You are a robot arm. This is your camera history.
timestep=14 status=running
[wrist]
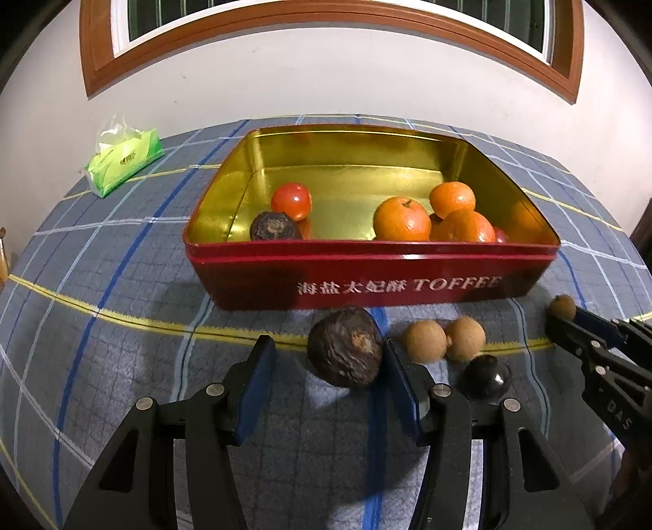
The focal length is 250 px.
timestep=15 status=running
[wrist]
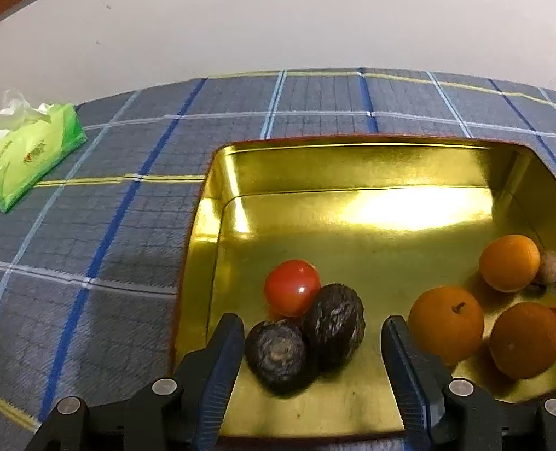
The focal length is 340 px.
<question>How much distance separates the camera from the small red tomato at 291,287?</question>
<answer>0.167 m</answer>
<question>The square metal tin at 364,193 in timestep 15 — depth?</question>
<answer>0.241 m</answer>
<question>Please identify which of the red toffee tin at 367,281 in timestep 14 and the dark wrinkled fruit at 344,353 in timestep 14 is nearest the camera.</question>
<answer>the dark wrinkled fruit</answer>
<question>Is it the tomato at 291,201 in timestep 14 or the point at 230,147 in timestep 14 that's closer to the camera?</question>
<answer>the tomato at 291,201 in timestep 14</answer>
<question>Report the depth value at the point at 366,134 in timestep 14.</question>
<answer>0.224 m</answer>
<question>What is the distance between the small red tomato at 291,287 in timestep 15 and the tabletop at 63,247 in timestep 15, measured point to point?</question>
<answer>0.196 m</answer>
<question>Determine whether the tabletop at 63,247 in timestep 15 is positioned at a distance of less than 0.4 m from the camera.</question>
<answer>yes</answer>
